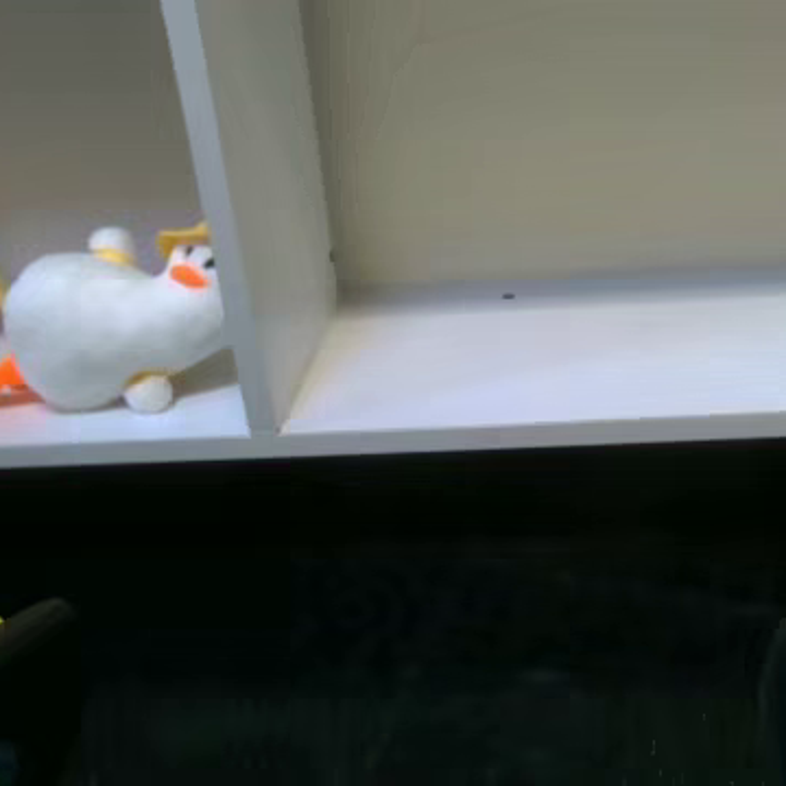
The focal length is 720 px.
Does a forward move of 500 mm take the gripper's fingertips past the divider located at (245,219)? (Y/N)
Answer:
Y
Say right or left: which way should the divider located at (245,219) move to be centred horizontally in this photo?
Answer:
Right
